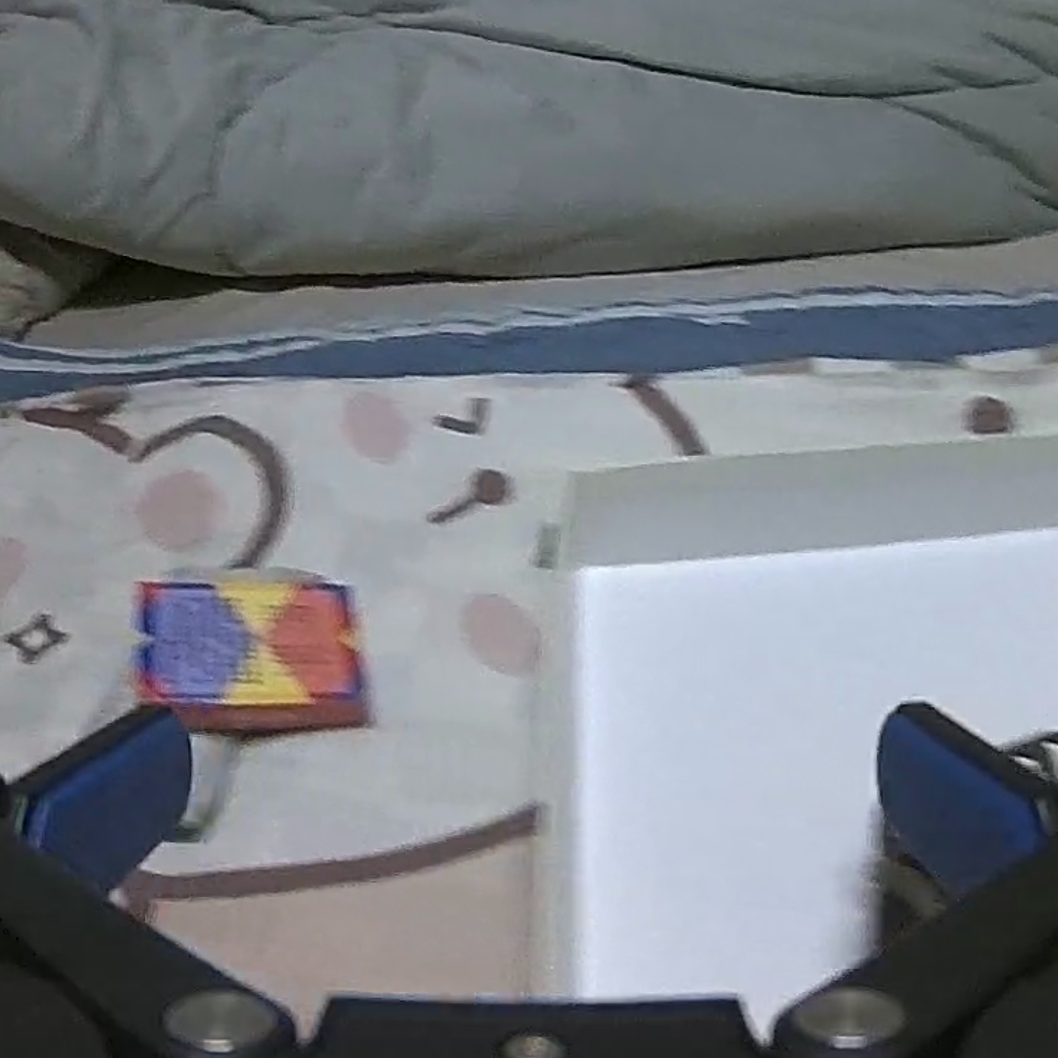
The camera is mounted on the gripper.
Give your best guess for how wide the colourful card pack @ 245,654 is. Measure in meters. 0.09 meters or so.
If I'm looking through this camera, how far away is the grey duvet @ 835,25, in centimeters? 66 centimeters or so.
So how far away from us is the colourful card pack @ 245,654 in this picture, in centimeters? Its depth is about 39 centimeters.
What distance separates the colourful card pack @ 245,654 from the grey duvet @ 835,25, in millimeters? That's roughly 548 millimeters.
